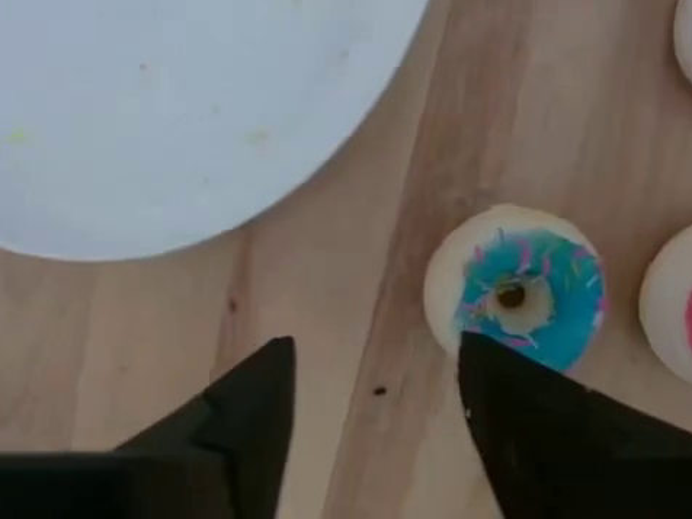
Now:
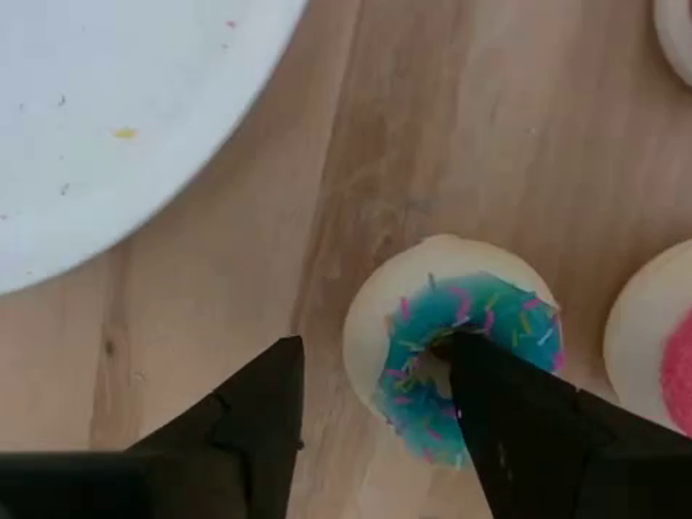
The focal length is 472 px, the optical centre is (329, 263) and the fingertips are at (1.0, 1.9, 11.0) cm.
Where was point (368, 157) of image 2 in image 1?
[444, 157]
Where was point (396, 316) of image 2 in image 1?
[471, 261]
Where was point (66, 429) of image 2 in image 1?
[191, 371]
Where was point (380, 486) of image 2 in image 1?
[447, 422]
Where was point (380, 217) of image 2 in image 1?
[453, 203]
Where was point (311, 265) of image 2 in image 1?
[398, 240]
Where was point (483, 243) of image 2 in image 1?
[540, 211]
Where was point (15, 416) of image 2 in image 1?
[150, 362]
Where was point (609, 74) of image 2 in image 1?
[638, 88]
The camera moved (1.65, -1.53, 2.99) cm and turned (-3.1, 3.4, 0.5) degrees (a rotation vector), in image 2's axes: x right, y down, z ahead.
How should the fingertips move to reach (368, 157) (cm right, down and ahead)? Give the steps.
Match in image 1: (444, 157)
Lens distortion: small
With the camera's turn undone = (444, 157) rotated by (3.1, -3.4, -0.5) degrees = (415, 130)
Parallax in x = 415 − 368 = 47 px
Pixels from centre = 415 − 329 = 86 px
Depth = (focal length × move right − pixels from centre × move ahead) ÷ parallax = (472 × 1.65 − 86 × 2.99) ÷ 47 = (778.8 − 257.14) ÷ 47 = 521.66 ÷ 47 = 11.1 cm
Right of the camera = (x − centre x) × depth ÷ focal length = (368 − 329) × 11.1 ÷ 472 = 0.9 cm
Down from the camera = (y − centre y) × depth ÷ focal length = (157 − 263) × 11.1 ÷ 472 = -2.5 cm
From the fingertips = (right, down, depth) − fingertips = (0.9, -2.5, 11.1) − (1.0, 1.9, 11.0) = (-0.1, -4.4, 0.1) cm
Between the fingers? no
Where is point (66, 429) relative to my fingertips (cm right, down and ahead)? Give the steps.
Match in image 1: (191, 371)
Lens distortion: small
With the camera's turn undone = (191, 371) rotated by (3.1, -3.4, -0.5) degrees = (163, 348)
Parallax in x = 163 − 66 = 97 px
Pixels from centre = 163 − 329 = -166 px
Depth = (focal length × move right − pixels from centre × move ahead) ÷ parallax = (472 × 1.65 − (-166) × 2.99) ÷ 97 = (778.8 − (-496.34)) ÷ 97 = 1275.14 ÷ 97 = 13.1 cm
Right of the camera = (x − centre x) × depth ÷ focal length = (66 − 329) × 13.1 ÷ 472 = -7.3 cm
Down from the camera = (y − centre y) × depth ÷ focal length = (429 − 263) × 13.1 ÷ 472 = 4.6 cm
From the fingertips = (right, down, depth) − fingertips = (-7.3, 4.6, 13.1) − (1.0, 1.9, 11.0) = (-8.3, 2.7, 2.1) cm
Between the fingers? no
